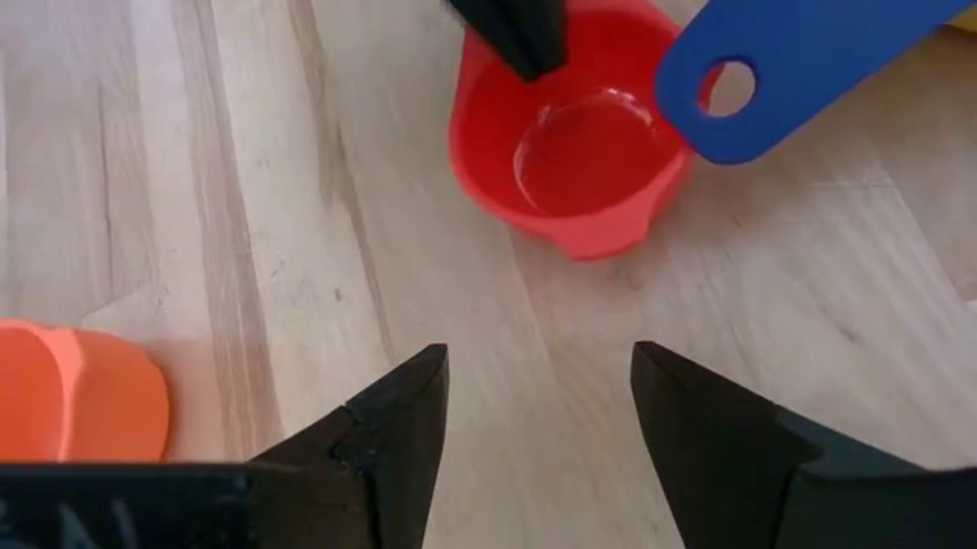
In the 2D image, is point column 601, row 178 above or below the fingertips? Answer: above
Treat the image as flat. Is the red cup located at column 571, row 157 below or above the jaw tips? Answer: above
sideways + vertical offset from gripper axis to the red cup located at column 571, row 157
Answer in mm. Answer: 12 to the right; 38 up
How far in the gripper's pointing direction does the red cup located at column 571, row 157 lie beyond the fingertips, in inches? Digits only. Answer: 1.8
